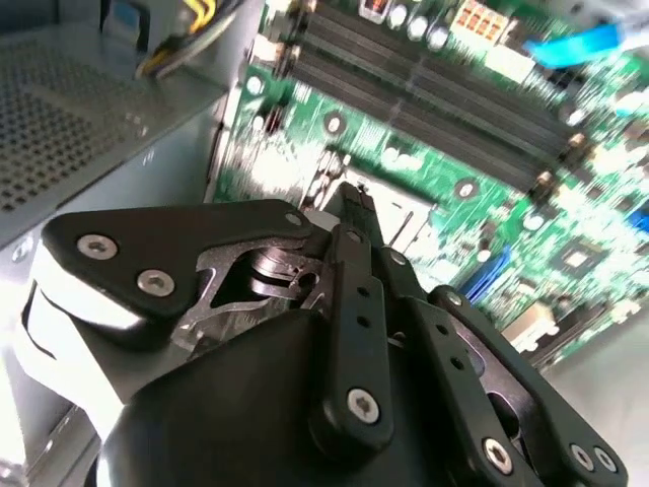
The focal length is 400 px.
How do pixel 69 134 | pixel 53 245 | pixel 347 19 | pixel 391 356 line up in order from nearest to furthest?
pixel 53 245, pixel 391 356, pixel 69 134, pixel 347 19

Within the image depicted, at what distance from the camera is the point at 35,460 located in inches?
7.28

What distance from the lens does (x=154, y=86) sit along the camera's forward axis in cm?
18.6

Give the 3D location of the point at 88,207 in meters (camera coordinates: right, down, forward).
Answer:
(-0.077, -0.011, 0.131)

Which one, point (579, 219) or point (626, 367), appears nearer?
point (579, 219)

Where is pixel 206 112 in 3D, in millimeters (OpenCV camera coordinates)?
(-57, -63, 195)

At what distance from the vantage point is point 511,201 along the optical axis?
0.20 meters

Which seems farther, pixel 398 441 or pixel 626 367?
pixel 626 367

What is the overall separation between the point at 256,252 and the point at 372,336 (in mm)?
44

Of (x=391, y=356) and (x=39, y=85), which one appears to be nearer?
(x=391, y=356)

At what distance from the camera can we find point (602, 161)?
0.16 m

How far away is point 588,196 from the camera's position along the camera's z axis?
0.627 ft

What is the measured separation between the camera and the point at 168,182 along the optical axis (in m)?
0.19

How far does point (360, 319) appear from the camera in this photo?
8.6 cm

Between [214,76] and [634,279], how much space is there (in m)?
0.25

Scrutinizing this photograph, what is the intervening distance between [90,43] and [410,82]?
0.16 m

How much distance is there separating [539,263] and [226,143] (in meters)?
0.19

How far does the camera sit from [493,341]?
10.7cm

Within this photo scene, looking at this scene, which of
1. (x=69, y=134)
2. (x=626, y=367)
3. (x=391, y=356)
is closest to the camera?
(x=391, y=356)

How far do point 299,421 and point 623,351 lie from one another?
256 millimetres

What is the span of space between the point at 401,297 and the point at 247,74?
143 millimetres

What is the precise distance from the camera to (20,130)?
13.4 cm

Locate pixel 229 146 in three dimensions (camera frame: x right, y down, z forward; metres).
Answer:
(-0.052, -0.053, 0.222)
